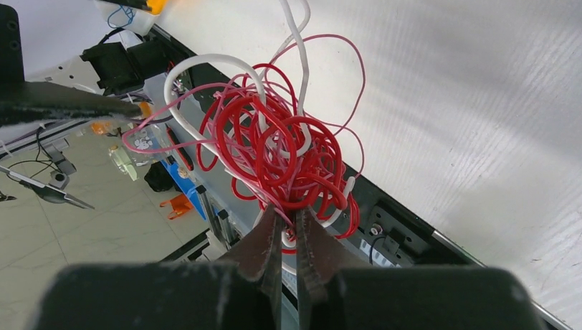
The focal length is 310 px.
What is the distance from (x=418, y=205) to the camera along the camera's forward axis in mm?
295

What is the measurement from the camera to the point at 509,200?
221 millimetres

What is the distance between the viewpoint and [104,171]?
315.0 centimetres

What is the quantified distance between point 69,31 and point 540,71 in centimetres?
81.9

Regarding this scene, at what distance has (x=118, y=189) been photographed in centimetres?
304.8

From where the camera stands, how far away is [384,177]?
12.27 inches

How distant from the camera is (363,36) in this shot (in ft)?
0.811

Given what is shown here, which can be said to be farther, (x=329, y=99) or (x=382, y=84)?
(x=329, y=99)

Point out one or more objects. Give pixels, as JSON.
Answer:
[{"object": "cables", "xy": [282, 147]}]

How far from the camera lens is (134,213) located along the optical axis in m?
2.901

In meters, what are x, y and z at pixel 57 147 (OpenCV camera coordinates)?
(-0.645, -0.048, 0.852)

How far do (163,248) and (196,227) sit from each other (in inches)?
12.67

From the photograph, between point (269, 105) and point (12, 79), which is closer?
point (269, 105)

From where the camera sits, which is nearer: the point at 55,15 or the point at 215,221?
the point at 55,15

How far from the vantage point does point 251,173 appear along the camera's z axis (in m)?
0.137

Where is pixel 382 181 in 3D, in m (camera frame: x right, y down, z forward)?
(0.094, 0.017, 0.317)

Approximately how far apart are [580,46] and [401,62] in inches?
4.03

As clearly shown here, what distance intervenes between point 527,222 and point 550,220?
0.014 m
